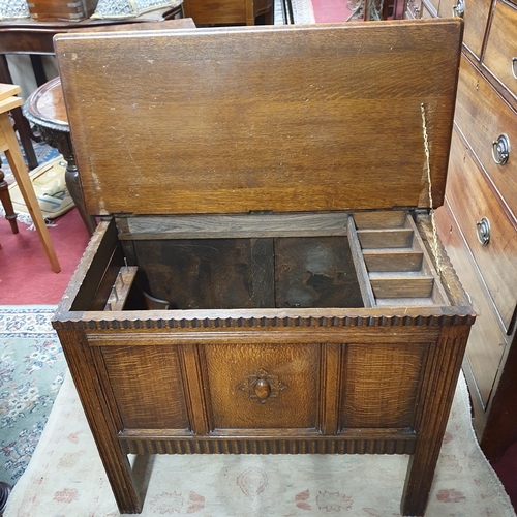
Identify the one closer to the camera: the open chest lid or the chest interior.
The open chest lid

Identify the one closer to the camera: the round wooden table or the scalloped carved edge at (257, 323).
The scalloped carved edge

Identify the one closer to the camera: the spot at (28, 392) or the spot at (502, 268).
The spot at (502, 268)

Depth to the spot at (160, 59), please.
Around 1.56 metres

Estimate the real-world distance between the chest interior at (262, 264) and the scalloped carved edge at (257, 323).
Around 0.41 metres

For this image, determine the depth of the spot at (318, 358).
Around 1.48 metres

